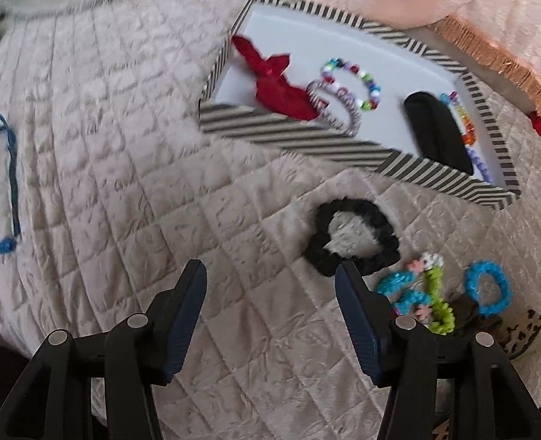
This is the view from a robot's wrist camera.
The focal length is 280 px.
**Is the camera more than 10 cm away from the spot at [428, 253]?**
yes

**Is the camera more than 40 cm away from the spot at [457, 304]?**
no

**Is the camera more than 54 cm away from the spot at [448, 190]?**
no

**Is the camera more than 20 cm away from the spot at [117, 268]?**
no

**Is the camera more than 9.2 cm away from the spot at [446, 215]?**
yes

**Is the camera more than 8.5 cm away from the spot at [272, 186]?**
yes

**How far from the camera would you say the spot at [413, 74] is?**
31.4 cm

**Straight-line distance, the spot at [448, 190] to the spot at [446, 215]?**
2.5 cm

